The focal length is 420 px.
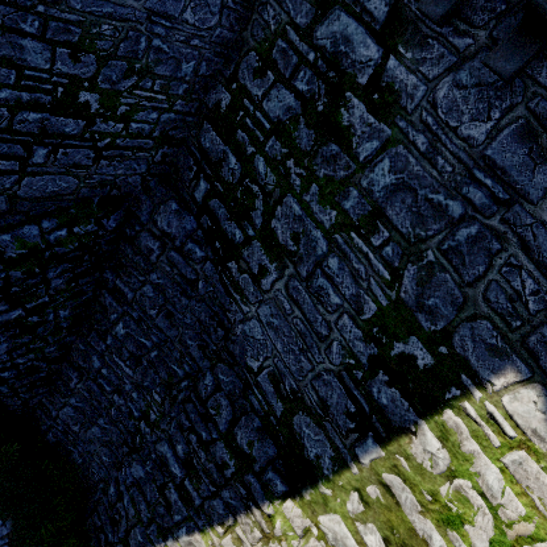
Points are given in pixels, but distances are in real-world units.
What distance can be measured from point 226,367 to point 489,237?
16.6 feet

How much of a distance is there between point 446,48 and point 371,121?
1.16 meters

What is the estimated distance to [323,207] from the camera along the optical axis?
5780 millimetres

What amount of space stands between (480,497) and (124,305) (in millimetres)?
6887

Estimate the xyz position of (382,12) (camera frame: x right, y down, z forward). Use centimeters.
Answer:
(131, -312, 467)

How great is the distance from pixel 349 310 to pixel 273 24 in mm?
4269

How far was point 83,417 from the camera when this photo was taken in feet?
33.0

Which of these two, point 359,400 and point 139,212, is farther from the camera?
point 139,212

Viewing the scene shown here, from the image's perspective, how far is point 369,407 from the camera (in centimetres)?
582

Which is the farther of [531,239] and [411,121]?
[411,121]

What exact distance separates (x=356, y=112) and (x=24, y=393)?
366 inches

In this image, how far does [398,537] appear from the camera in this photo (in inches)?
230

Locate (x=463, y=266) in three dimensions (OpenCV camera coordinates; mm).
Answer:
(2109, -89, 4584)

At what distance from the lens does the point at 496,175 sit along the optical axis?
164 inches

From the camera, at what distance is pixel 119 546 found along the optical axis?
31.2 ft

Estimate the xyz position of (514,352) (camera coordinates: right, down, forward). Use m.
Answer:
(2.52, 0.80, 4.38)

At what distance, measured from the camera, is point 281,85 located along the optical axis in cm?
593

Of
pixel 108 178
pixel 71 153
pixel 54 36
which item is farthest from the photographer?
pixel 108 178

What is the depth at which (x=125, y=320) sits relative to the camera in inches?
351

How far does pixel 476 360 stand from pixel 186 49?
5820 millimetres

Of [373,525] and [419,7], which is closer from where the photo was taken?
[419,7]

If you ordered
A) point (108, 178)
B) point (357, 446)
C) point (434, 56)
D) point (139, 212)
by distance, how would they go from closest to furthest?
point (434, 56), point (357, 446), point (108, 178), point (139, 212)

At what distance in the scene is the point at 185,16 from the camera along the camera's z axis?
18.7 ft
